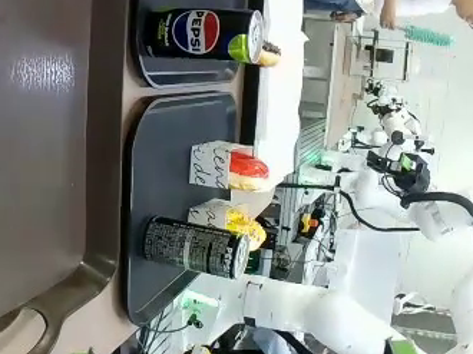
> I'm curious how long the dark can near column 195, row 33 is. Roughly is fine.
~119 mm.
